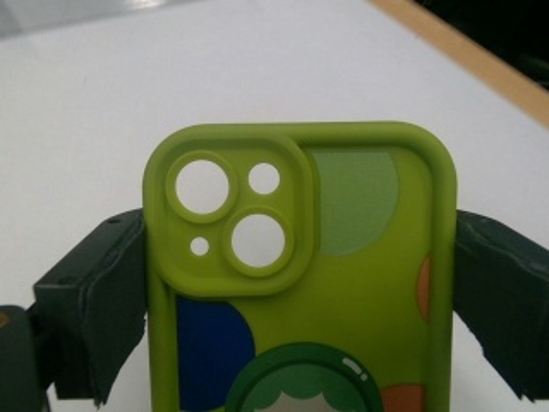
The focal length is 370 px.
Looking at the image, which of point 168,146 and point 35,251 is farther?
point 35,251

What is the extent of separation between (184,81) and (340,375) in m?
0.25

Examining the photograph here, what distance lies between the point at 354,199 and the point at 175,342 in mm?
53

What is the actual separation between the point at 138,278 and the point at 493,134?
319mm

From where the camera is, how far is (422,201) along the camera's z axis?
8.7 centimetres

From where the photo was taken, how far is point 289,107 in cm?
28.3

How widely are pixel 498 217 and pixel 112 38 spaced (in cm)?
31.6

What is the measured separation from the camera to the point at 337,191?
8.6 cm

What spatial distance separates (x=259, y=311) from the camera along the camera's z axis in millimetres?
87

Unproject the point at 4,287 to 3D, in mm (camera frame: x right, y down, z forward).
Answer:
(-129, 39, 172)

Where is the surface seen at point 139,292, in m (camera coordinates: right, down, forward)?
(-0.029, 0.019, 0.080)

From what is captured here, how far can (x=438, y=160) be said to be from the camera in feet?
0.28

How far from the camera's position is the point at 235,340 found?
87mm

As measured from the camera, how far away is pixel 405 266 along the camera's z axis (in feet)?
0.28

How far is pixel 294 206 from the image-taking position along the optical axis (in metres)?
0.09

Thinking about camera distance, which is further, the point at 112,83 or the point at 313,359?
the point at 112,83

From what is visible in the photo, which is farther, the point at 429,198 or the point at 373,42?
the point at 373,42

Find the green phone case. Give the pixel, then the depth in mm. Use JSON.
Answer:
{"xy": [302, 284], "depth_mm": 87}
